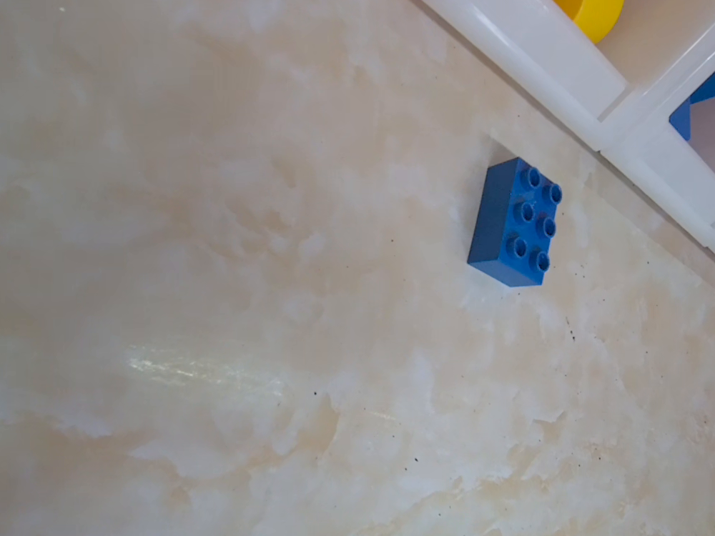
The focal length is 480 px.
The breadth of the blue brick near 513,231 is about 3.7cm.
